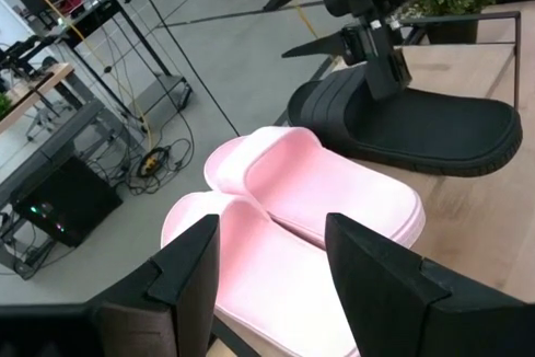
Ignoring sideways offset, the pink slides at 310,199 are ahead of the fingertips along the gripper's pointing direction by 7.7 inches.
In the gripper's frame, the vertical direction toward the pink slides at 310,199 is down.
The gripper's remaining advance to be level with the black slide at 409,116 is 9.1 inches.
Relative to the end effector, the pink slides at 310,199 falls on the right.
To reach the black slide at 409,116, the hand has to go right.
